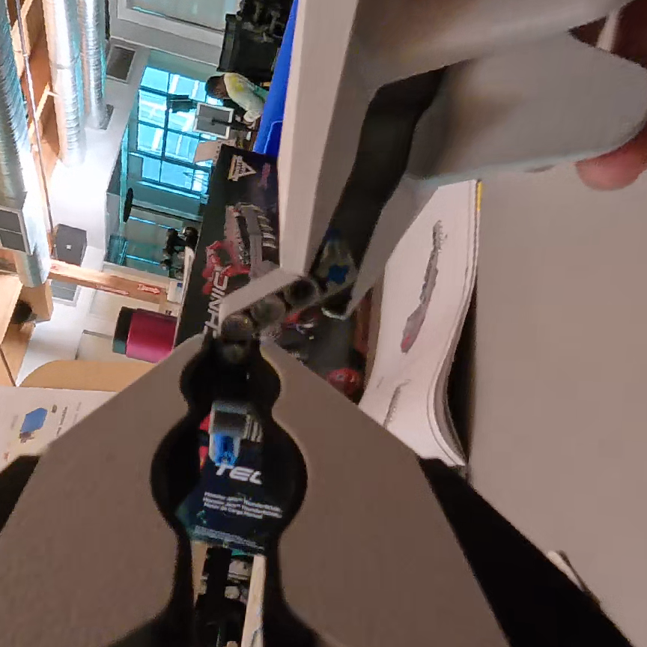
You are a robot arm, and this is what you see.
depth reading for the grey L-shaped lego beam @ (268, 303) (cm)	13.2
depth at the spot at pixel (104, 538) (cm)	7.5
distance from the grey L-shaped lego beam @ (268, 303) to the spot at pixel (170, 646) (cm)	8.0
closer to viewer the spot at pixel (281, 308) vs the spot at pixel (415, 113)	spot at pixel (281, 308)
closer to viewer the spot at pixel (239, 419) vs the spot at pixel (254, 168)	spot at pixel (239, 419)
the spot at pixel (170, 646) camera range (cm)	6.4
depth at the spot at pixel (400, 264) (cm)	44.5
